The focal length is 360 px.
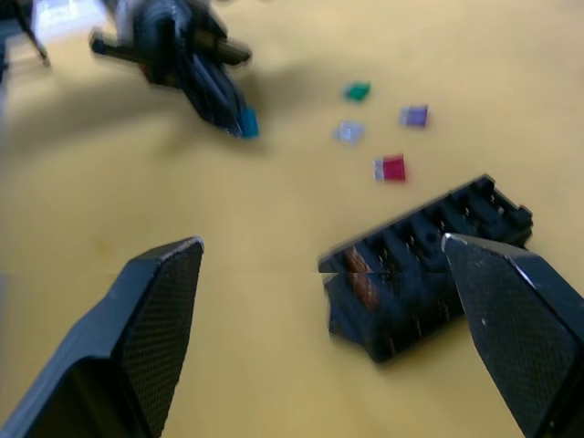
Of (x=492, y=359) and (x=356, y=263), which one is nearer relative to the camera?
(x=492, y=359)

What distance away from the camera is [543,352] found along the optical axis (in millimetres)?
65

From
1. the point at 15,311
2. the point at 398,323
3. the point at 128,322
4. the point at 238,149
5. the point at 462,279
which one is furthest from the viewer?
the point at 238,149

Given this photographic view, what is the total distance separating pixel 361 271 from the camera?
0.15 metres

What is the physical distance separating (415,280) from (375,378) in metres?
0.05

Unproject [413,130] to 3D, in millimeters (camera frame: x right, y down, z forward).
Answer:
(83, -61, 244)

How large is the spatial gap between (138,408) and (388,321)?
101mm

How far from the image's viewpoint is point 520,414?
71 mm

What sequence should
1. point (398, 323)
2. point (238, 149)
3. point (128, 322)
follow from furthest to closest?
point (238, 149) → point (398, 323) → point (128, 322)

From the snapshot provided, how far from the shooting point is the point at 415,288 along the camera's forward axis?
142 mm

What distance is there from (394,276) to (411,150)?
11.5 centimetres

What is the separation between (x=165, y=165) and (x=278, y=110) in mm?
94

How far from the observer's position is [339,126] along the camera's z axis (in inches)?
9.99

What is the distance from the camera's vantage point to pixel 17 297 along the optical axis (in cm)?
19.9

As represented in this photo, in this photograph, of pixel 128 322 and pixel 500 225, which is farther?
pixel 500 225

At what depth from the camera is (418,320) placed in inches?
5.71

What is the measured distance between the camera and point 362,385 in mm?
150

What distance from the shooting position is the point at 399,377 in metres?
0.15

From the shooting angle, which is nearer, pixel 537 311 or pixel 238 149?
pixel 537 311

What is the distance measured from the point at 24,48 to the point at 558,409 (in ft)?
1.73

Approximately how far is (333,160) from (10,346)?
8.21 inches

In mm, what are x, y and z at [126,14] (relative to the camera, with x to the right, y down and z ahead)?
(-114, -139, 240)

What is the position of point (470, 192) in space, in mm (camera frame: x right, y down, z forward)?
(82, -12, 163)
